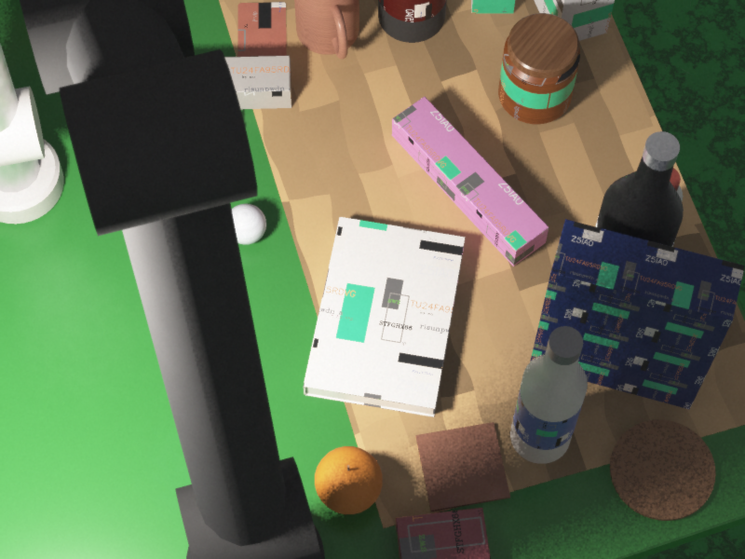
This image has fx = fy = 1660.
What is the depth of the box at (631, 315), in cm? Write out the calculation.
True span: about 16.5 cm
Edge pixels: (546, 293), (723, 339)
Span in the image = sqrt((723 - 546)^2 + (339 - 293)^2) = 183 px
Distance from the camera = focal length * true span / span in the image = 1660 * 16.5 / 183 = 149.7 cm
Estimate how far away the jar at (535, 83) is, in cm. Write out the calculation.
True span: about 12.1 cm
Edge pixels: (528, 122), (549, 14)
Span in the image = sqrt((549 - 528)^2 + (122 - 14)^2) = 110 px
Distance from the camera = focal length * true span / span in the image = 1660 * 12.1 / 110 = 182.6 cm
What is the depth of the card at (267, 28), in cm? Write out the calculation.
True span: about 5.3 cm
Edge pixels: (238, 29), (285, 28)
Span in the image = sqrt((285 - 238)^2 + (29 - 28)^2) = 47 px
Distance from the camera = focal length * true span / span in the image = 1660 * 5.3 / 47 = 187.2 cm
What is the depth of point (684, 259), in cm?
149.7
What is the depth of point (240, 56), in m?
1.845
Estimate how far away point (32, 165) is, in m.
1.714
